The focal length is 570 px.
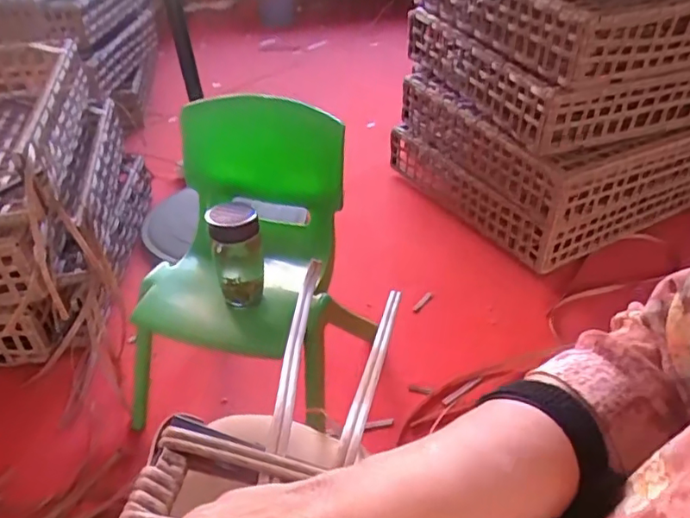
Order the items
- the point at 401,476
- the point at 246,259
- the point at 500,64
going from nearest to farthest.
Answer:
the point at 401,476, the point at 246,259, the point at 500,64

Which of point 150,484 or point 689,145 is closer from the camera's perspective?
point 150,484

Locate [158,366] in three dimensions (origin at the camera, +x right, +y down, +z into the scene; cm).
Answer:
(-37.3, 21.5, 114.4)

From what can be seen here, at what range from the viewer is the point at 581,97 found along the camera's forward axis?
134.4cm

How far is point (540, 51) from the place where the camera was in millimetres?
1524

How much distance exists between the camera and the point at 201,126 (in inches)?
41.21

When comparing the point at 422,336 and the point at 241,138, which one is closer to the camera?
the point at 241,138

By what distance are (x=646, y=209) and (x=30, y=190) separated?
5.058 feet

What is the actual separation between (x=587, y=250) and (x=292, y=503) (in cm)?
148.5

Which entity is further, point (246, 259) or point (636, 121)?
point (636, 121)

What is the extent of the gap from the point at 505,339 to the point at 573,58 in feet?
2.179

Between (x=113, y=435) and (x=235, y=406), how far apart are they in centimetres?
23.3

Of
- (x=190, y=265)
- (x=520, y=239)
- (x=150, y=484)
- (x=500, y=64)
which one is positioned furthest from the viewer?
(x=500, y=64)

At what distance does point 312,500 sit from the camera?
0.219m

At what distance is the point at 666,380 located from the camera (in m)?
0.280

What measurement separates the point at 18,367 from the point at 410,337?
84.5cm

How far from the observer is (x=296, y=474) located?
12.32 inches

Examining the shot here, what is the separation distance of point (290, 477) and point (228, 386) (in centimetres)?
87.9

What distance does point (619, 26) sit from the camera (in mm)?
1338

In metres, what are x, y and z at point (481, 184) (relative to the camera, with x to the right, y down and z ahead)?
(0.401, -0.219, 1.680)

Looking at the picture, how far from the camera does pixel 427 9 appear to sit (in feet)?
6.647

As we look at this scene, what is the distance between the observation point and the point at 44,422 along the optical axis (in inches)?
42.09

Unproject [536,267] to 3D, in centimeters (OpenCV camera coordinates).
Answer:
(51.4, 2.2, 153.9)
